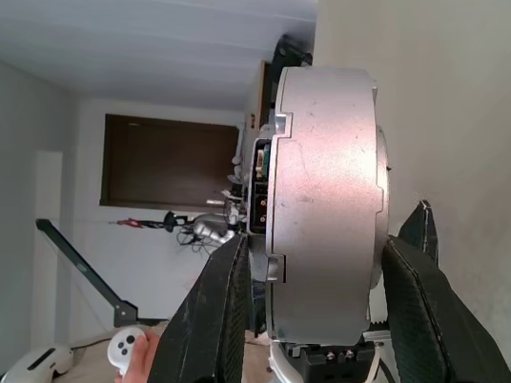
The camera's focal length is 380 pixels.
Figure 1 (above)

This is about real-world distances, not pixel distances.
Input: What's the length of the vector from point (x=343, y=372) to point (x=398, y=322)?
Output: approx. 138 mm
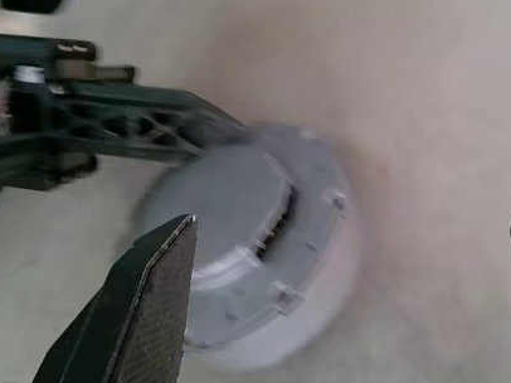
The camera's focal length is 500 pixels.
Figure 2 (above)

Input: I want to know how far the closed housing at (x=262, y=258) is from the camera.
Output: approx. 151 mm
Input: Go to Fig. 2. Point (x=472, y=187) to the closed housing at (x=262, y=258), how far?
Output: approx. 79 mm
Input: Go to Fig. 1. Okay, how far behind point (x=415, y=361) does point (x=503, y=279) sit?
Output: approx. 121 mm
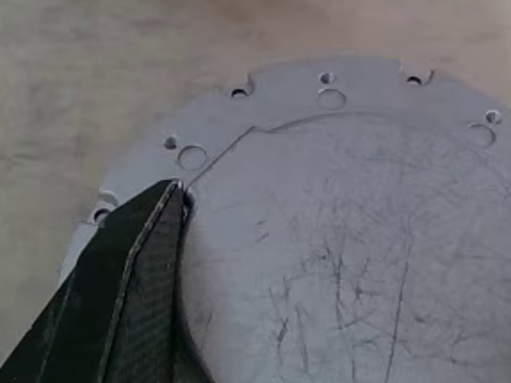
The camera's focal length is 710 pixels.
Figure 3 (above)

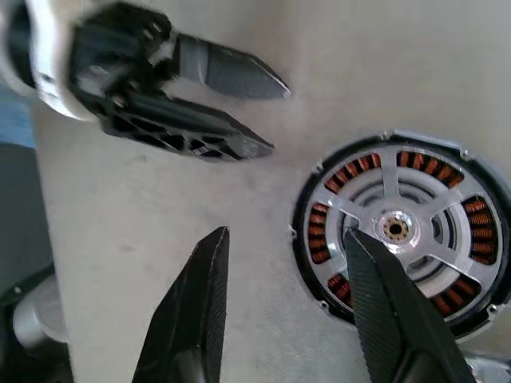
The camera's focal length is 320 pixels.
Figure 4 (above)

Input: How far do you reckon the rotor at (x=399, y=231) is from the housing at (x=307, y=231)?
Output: approx. 38 mm
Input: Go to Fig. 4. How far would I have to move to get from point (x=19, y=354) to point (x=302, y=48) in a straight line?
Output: approx. 311 mm
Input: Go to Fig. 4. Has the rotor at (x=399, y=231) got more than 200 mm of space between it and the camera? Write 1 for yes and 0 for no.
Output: 0
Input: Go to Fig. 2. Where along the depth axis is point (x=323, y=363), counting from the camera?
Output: approx. 160 mm
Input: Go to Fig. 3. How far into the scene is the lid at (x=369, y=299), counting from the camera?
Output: approx. 93 mm
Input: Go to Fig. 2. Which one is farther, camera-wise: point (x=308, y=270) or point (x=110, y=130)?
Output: point (x=110, y=130)
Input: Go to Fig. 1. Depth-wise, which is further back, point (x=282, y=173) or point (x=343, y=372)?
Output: point (x=343, y=372)
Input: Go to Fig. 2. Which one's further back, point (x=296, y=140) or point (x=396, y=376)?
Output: point (x=296, y=140)
